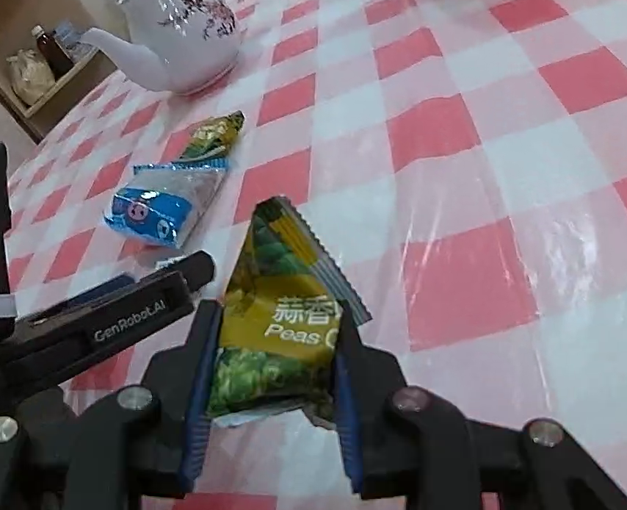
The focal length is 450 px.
What's the depth to the surface at (56, 32) in centimetres? Return JSON.
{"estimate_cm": 94.4}
Tell me the distance from the viewpoint to the surface at (557, 398). Give it in centimetres. Return JSON.
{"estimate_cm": 14.0}
Which sits closer to the camera, the surface at (481, 361) or the surface at (481, 50), in this frame? Return JSON.
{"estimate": "surface at (481, 361)"}
What distance separates the surface at (603, 142) from the camera in centimetres? Return JSON.
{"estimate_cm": 19.2}
Do you think the surface at (412, 347) or the surface at (546, 396) is closer to the camera? Return JSON.
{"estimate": "surface at (546, 396)"}
Say how far the surface at (603, 142) is from the surface at (481, 50). Give it in centimetres. Return JSON.
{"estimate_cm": 13.4}
If you measured straight from the surface at (412, 347) to the surface at (481, 361) with a ruler, what would you get in centimetres? Return JSON.
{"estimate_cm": 3.0}
How far from the surface at (56, 32) is the surface at (557, 398) in centimetres? Return JSON.
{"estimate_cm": 127.3}
